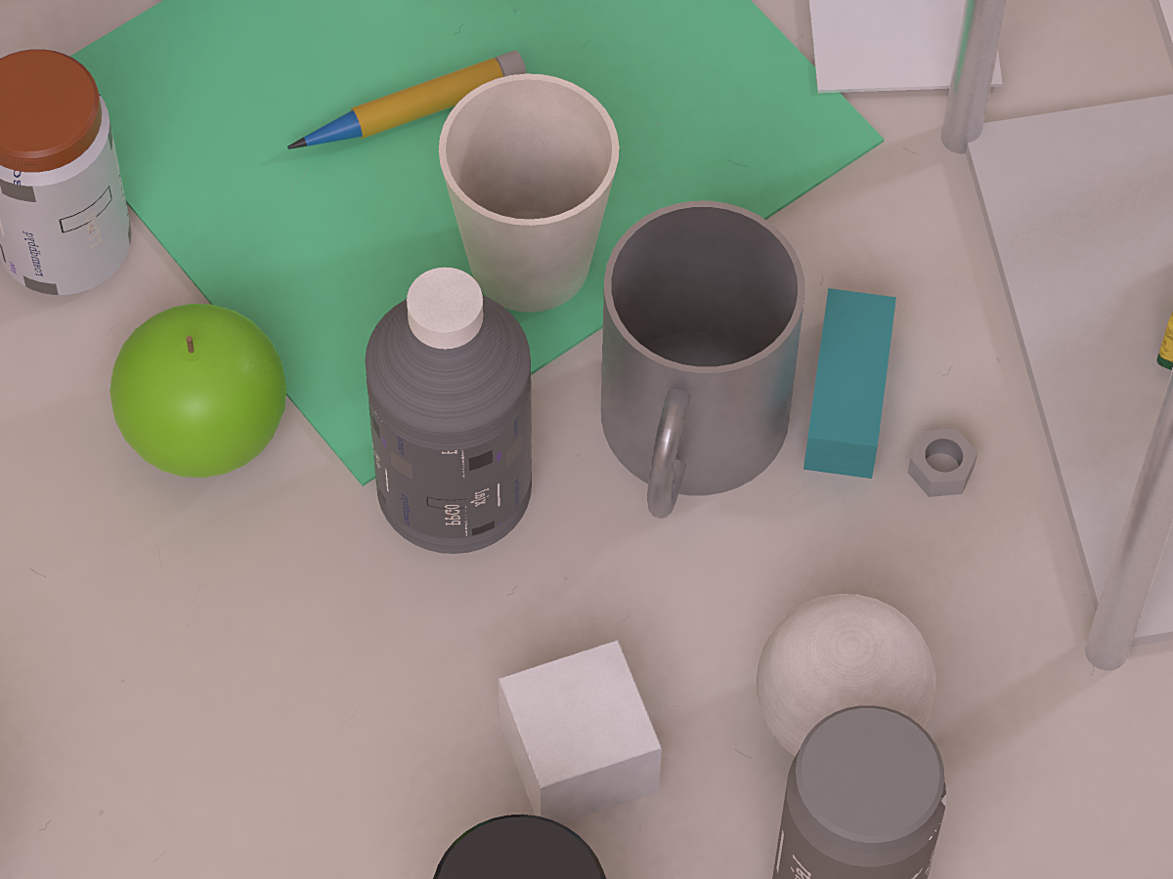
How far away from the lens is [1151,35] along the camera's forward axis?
165.7 centimetres

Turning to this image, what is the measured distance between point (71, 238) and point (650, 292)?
0.830 feet

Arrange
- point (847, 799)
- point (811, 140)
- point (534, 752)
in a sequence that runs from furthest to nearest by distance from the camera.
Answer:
point (811, 140)
point (534, 752)
point (847, 799)

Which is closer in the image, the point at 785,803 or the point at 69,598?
the point at 785,803

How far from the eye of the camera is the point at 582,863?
1341 mm

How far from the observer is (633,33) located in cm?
165.2

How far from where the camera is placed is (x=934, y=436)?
5.049 feet

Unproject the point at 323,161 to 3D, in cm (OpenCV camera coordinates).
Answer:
(-12.0, -12.7, 161.7)

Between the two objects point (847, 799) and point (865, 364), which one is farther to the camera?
point (865, 364)

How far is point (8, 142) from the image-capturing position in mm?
1485

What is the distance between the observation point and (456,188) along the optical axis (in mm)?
1502

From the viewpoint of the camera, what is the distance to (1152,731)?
148.8cm

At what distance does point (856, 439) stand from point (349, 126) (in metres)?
0.281

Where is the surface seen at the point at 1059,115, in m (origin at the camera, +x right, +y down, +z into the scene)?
(0.217, -0.149, 1.624)

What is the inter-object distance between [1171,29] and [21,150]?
498 millimetres

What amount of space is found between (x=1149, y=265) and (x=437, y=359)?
1.185 ft

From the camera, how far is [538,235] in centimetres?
150.4
